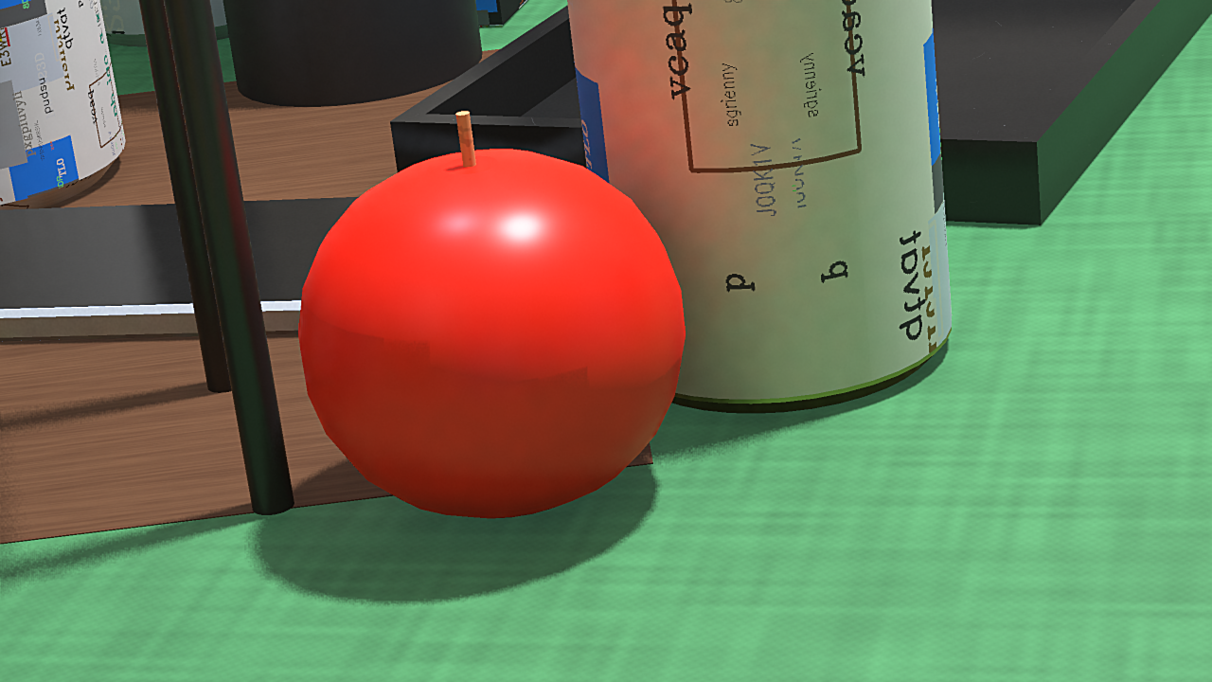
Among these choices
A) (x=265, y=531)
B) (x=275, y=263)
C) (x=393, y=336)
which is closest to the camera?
(x=393, y=336)

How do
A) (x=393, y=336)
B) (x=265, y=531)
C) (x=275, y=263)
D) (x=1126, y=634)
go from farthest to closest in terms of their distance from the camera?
(x=275, y=263) > (x=265, y=531) > (x=393, y=336) > (x=1126, y=634)

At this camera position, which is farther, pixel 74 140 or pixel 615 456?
pixel 74 140

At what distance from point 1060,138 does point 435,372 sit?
22.3 centimetres

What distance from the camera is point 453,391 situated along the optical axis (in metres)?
0.483

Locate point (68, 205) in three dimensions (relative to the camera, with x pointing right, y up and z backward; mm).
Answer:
(-146, 37, -735)

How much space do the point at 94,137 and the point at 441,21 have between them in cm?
11.7

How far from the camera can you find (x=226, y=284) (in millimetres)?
515

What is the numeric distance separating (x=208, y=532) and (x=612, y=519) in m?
0.080

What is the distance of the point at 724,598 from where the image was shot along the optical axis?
480 mm

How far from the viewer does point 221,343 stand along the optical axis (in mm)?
591

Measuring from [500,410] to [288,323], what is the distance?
150 mm

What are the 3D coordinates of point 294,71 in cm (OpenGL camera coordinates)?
(-9.2, 7.9, -79.5)

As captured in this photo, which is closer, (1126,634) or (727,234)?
(1126,634)

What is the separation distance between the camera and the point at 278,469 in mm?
530

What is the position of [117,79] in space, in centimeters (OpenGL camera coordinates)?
(-15.4, 8.3, -85.2)

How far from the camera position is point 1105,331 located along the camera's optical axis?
1.884 ft

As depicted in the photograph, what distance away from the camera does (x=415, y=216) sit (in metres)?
0.492

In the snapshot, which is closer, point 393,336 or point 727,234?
point 393,336

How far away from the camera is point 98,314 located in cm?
63.2

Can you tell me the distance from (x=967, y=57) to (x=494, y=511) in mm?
306

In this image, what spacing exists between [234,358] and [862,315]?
0.126 metres

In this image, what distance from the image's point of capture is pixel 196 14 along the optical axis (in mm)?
496
